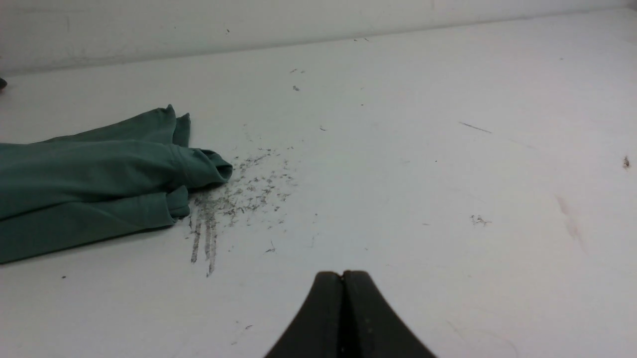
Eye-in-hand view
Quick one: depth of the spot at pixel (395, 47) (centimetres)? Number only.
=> 71.0
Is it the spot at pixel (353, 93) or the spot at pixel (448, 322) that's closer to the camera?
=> spot at pixel (448, 322)
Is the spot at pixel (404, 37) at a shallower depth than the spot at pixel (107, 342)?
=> no
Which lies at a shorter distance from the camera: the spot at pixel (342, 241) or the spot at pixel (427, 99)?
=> spot at pixel (342, 241)
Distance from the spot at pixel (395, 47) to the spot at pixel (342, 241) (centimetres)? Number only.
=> 45.5
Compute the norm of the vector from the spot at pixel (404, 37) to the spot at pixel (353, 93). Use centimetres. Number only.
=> 22.5
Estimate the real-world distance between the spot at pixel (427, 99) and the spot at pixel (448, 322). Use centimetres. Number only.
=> 32.8
